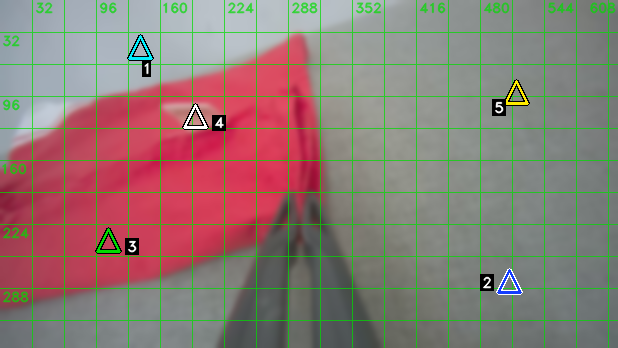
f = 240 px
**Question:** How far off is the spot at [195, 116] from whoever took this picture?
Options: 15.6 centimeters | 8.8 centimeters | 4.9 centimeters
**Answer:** 15.6 centimeters

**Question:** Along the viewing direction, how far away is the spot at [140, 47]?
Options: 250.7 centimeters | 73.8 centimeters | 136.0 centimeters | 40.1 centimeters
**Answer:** 40.1 centimeters

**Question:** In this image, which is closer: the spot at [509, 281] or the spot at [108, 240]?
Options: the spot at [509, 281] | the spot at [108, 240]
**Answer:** the spot at [509, 281]

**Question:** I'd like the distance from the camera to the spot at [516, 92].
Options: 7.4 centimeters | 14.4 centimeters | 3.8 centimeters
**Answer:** 14.4 centimeters

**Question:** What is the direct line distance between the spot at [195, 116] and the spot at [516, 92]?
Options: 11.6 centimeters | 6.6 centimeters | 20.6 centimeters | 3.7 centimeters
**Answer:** 20.6 centimeters

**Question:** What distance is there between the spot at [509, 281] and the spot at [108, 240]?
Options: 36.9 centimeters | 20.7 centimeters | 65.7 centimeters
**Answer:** 20.7 centimeters

